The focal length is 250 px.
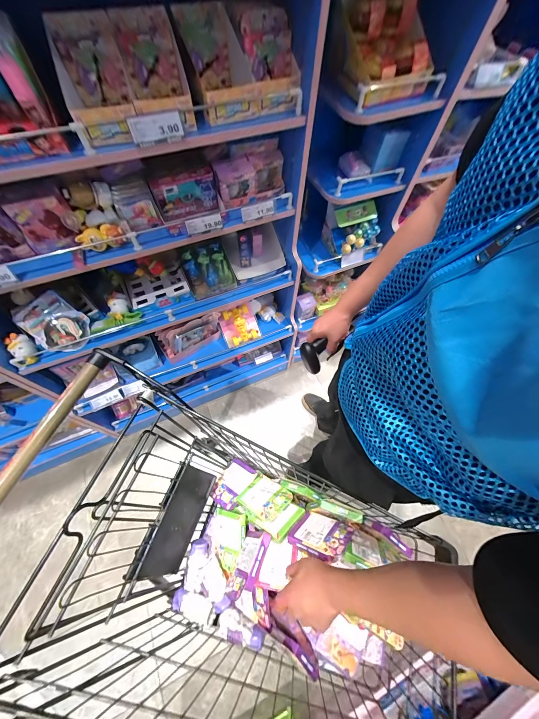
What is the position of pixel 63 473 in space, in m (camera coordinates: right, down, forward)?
(-0.904, 0.498, 1.116)

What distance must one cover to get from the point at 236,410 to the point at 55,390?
27.68 inches

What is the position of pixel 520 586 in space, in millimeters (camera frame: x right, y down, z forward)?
(183, 166, 186)

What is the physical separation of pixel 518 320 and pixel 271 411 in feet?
3.850

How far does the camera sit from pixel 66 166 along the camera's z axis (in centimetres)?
44.7

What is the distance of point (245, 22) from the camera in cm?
46.4

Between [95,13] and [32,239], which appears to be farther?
[32,239]

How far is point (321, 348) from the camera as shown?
0.628m

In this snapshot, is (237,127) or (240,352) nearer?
(237,127)

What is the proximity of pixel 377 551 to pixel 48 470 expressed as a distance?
1.314m

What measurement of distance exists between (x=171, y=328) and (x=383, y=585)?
0.797 m

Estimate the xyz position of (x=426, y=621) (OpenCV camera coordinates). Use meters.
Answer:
(0.166, 0.277, 0.270)

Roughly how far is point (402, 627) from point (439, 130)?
1034 mm

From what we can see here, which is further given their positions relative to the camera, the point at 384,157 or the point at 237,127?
the point at 384,157

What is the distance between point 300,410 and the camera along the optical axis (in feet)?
4.215

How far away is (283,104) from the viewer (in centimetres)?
52.5

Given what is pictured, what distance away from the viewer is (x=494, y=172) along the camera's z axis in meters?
0.188

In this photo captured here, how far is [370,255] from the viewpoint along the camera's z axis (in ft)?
3.146

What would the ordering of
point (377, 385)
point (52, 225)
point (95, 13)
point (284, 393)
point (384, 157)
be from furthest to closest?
1. point (284, 393)
2. point (384, 157)
3. point (52, 225)
4. point (95, 13)
5. point (377, 385)

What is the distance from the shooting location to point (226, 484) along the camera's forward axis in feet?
2.327

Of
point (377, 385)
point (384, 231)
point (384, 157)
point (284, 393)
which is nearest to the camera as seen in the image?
point (377, 385)

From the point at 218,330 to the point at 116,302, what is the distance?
36.5 cm

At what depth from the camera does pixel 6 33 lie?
0.359m
